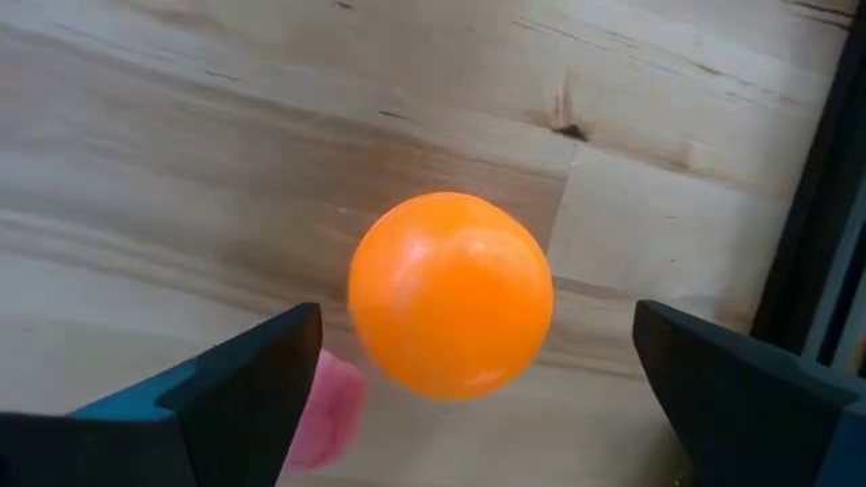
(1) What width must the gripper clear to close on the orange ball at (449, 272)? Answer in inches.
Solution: 2.0in
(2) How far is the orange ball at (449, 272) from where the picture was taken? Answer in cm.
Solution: 9.8cm
